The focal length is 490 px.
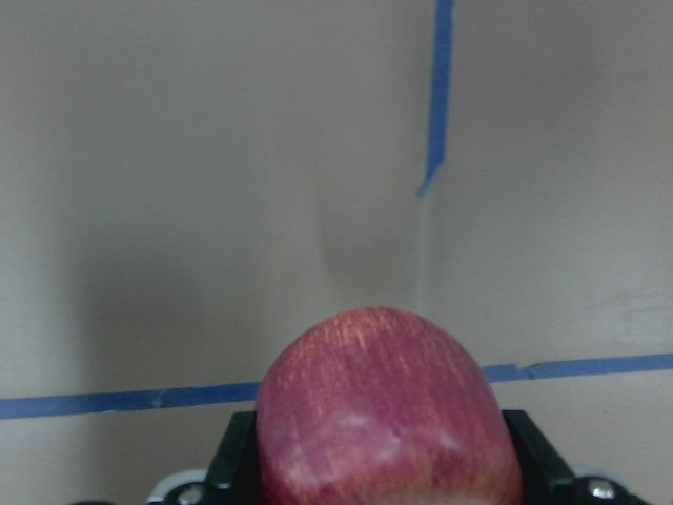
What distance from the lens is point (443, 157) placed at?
25.1cm

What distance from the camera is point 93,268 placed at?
0.231 metres

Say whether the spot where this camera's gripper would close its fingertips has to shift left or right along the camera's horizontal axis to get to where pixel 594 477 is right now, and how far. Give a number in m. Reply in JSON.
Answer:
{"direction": "right", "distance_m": 0.045}

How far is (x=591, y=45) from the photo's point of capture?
25.5 centimetres

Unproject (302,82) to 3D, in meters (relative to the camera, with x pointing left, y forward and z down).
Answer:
(0.018, 0.234, -0.083)

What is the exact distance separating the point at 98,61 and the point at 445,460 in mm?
217

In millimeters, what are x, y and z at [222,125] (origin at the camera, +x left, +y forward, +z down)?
(55, 231, -61)

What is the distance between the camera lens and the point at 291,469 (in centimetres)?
12.3

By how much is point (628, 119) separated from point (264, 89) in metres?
0.195

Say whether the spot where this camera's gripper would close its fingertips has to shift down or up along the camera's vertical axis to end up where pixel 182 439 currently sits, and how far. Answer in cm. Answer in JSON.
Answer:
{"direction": "down", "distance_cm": 3.7}

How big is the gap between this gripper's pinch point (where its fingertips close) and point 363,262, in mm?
105

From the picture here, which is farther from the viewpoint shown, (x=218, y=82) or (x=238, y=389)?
(x=238, y=389)

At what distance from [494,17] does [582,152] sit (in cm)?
8.5

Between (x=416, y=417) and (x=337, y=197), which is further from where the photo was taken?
(x=337, y=197)

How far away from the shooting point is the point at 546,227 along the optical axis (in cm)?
26.5

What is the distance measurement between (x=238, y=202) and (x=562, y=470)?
6.94 inches

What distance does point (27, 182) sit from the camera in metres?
0.221

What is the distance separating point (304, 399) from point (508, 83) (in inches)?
7.86

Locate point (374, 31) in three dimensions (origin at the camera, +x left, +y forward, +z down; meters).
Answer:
(-0.017, 0.237, -0.108)

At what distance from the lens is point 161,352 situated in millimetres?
241

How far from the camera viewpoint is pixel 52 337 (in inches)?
9.12

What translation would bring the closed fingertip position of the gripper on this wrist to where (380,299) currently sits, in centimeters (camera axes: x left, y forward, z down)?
(-0.9, 9.5, -3.4)

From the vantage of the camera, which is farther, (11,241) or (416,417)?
(11,241)

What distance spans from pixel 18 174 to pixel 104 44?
7.0 cm

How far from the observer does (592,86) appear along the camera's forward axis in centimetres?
25.9
